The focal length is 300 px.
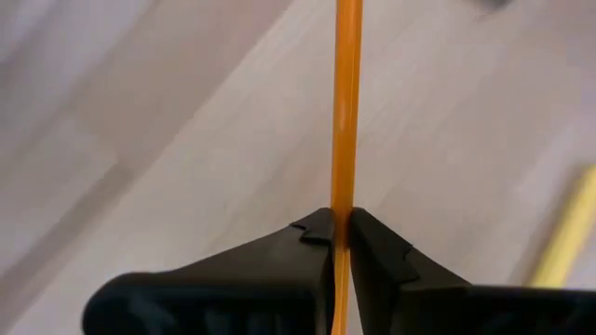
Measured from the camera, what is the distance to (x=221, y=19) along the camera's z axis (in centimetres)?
13.6

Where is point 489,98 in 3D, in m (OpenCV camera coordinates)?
(0.093, -0.036, 0.148)

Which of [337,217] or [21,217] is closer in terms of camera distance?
[337,217]

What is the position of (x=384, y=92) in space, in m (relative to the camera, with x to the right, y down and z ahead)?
(0.039, -0.037, 0.142)

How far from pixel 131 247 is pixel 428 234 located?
0.132m

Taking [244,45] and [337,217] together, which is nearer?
[337,217]

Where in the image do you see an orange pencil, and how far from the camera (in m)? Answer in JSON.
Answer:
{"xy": [346, 121], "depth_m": 0.093}

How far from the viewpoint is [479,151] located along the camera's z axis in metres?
0.146

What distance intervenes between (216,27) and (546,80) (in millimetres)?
165

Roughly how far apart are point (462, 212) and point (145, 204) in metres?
0.144

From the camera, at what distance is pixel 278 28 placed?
5.45 inches

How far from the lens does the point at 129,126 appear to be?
12.9 centimetres

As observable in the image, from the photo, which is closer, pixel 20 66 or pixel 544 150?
pixel 20 66

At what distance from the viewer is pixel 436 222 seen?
0.464 ft

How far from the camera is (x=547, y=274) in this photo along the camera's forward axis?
14.4 cm

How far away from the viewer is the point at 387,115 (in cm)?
14.2

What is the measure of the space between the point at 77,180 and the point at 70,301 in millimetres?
50

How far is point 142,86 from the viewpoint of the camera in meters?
0.131
